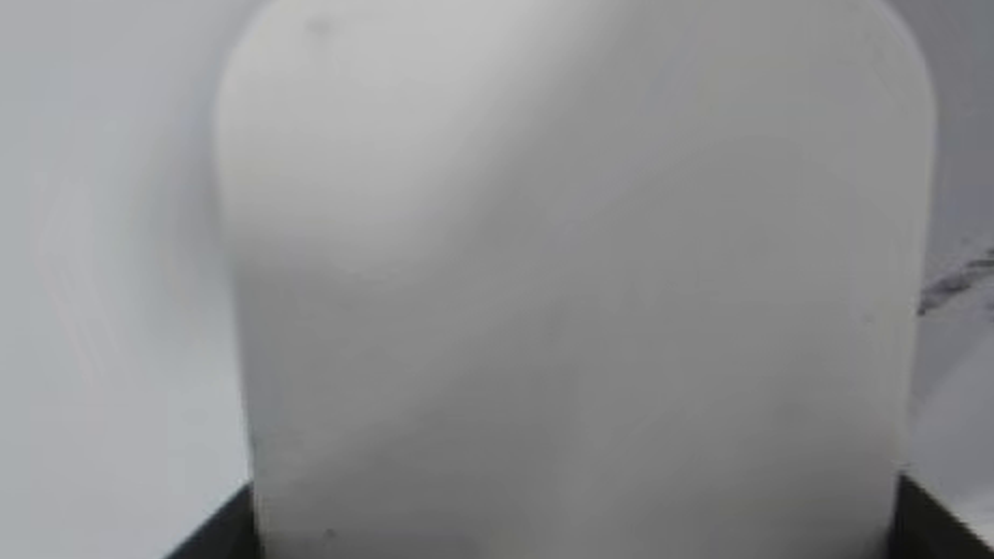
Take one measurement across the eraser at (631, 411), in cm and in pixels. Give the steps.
Real size ≈ 6.0 cm
Opposite edges: (246, 411), (904, 411)
Size in pixels = 904 - 246 = 658 px
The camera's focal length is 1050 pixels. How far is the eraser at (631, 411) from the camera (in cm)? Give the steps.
Depth = focal length * real size / size in pixels = 1050 * 6.0 / 658 = 9.6 cm
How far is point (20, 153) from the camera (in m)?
0.125
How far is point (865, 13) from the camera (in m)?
0.085
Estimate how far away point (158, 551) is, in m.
0.150
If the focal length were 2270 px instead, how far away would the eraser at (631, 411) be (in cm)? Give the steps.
Depth = focal length * real size / size in pixels = 2270 * 6.0 / 658 = 20.7 cm
